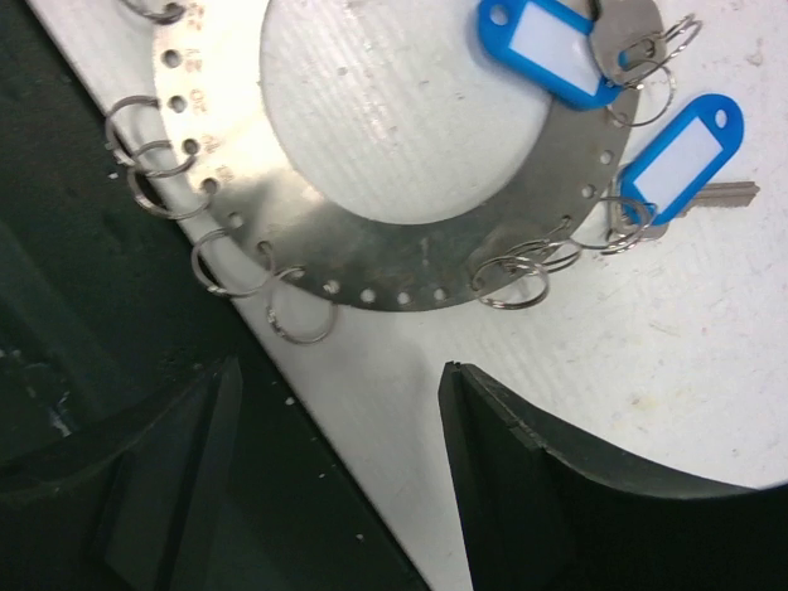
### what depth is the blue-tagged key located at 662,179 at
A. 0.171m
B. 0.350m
A. 0.171m

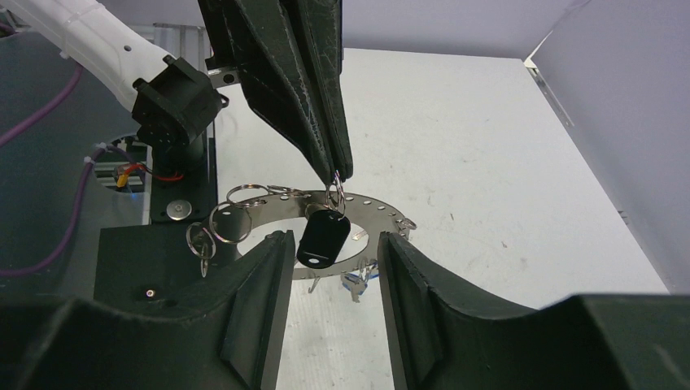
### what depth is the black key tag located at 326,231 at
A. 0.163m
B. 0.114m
A. 0.163m

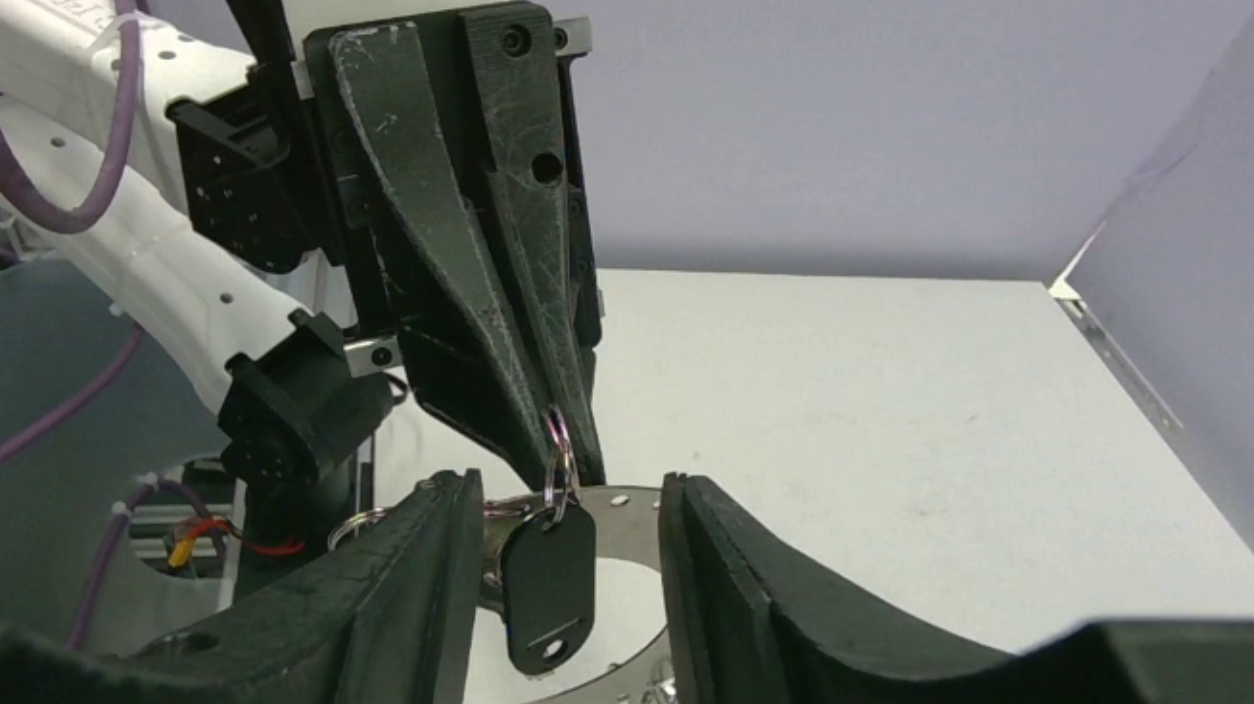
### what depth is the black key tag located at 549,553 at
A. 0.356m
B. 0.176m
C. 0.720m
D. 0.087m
B. 0.176m

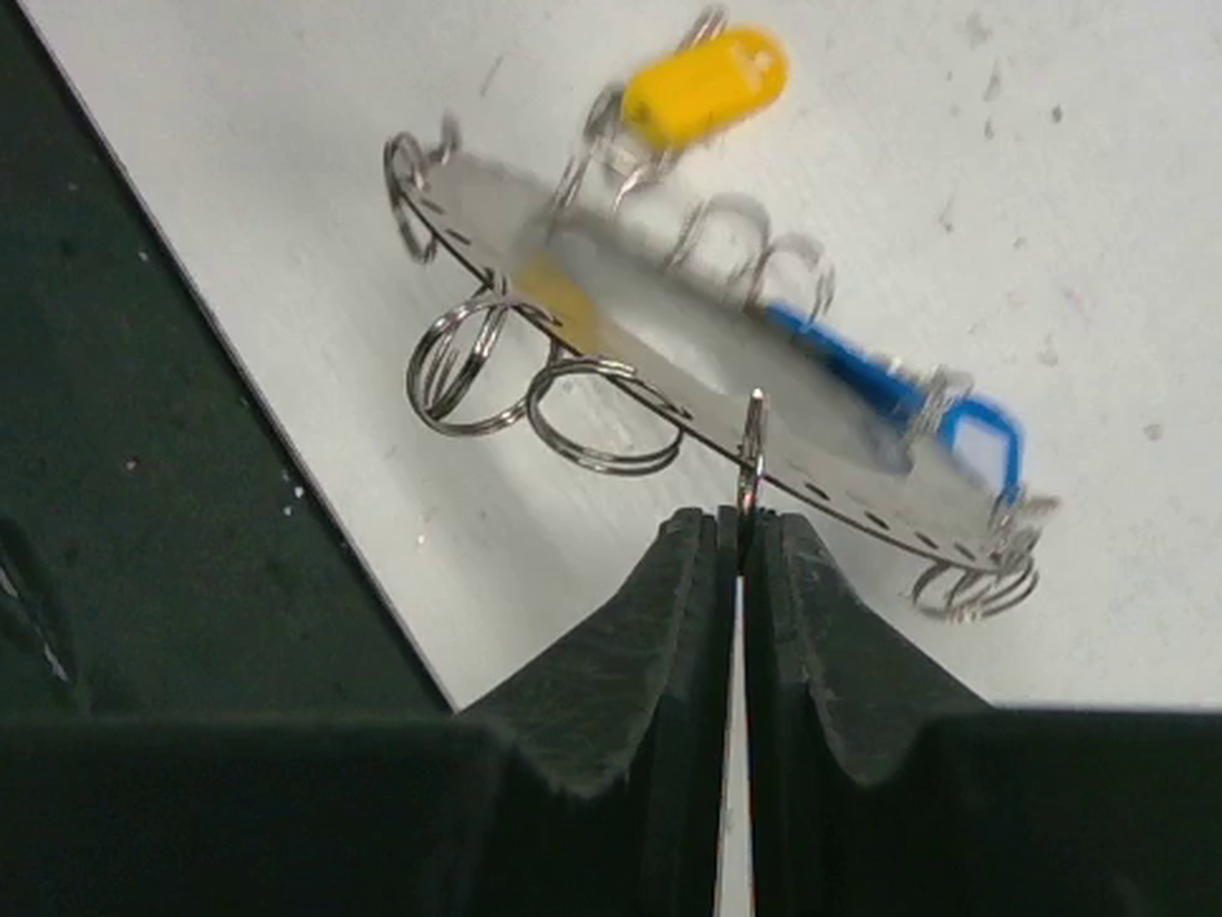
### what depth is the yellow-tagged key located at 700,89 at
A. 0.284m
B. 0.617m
A. 0.284m

